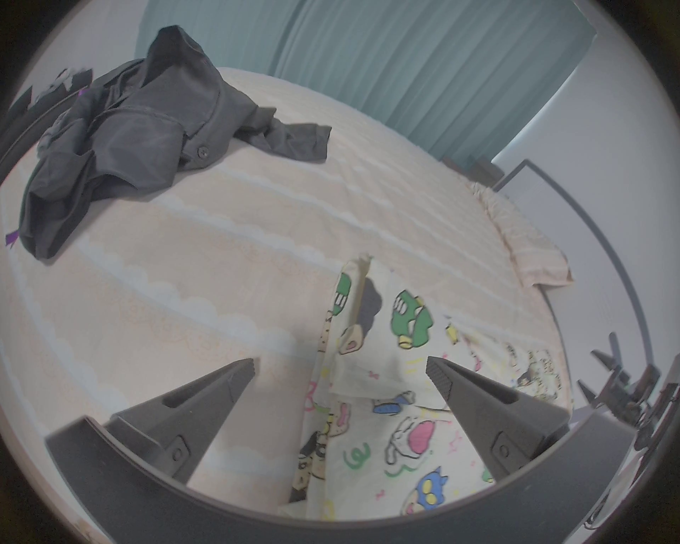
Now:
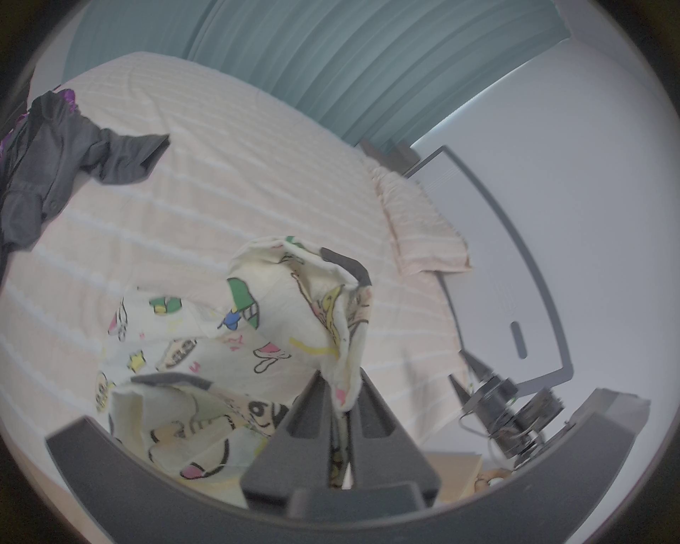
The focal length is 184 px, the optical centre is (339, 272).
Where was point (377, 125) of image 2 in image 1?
[458, 141]
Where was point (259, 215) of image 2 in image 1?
[434, 218]
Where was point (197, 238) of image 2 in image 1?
[405, 230]
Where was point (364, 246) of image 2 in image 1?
[497, 256]
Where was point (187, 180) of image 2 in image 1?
[367, 174]
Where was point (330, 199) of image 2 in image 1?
[461, 210]
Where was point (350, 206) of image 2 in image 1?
[474, 218]
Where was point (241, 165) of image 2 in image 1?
[396, 171]
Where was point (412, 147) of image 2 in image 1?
[493, 162]
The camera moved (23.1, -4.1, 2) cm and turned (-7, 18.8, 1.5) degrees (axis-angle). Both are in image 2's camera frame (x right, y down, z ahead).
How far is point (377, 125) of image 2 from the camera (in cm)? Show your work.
Same point in image 1: (458, 141)
Lens distortion: too large to triangulate
Depth ~ 119.6 cm
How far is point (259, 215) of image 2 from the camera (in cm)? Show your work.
Same point in image 1: (434, 218)
Lens distortion: too large to triangulate
Depth ~ 34.1 cm
